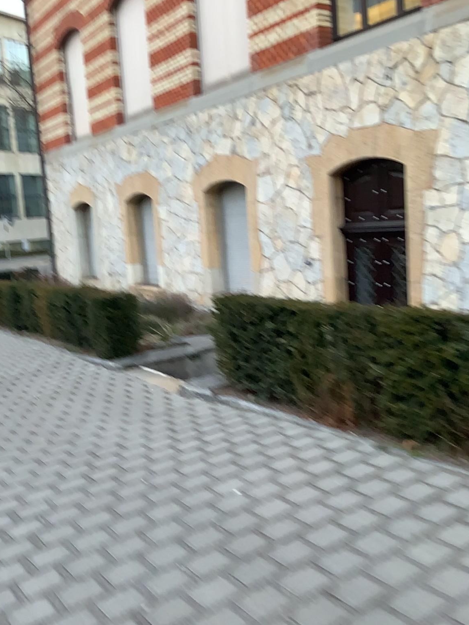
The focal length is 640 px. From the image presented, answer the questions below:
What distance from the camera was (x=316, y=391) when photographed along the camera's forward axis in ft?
15.0

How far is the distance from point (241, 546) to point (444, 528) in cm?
89

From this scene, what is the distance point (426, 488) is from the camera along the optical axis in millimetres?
3234

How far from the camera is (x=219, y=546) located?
291cm

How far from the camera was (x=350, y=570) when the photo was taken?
8.47 ft

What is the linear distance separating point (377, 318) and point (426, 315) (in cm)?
34

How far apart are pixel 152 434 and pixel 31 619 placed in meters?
2.18

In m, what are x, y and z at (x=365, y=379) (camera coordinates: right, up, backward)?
(0.85, -0.43, -4.18)

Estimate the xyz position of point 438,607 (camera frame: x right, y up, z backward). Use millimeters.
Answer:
(715, -1033, -2299)

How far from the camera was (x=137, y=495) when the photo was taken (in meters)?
3.60

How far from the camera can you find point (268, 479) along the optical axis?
358 cm

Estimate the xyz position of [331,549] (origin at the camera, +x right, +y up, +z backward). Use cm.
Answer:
(41, -100, -276)

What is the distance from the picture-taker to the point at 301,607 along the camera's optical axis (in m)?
2.40

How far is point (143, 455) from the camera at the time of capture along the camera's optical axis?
4.25 m

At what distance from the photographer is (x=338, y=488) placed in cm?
336

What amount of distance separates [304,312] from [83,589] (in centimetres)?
251
